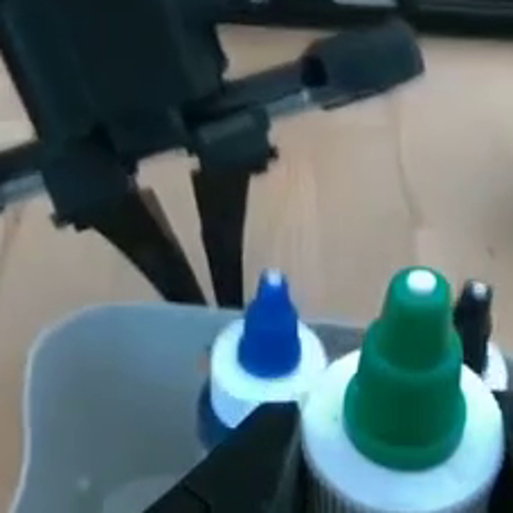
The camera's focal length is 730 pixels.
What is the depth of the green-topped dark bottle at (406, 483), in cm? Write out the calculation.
Real size ≈ 2.1 cm
Edges: (311, 480), (490, 487)
Size in the image = √((490 - 311)² + (487 - 480)²) = 179 px
Distance from the camera = focal length × real size / size in the image = 730 × 2.1 / 179 = 8.6 cm
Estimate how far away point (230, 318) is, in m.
0.210
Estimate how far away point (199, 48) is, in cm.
19.1
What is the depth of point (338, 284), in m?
0.331
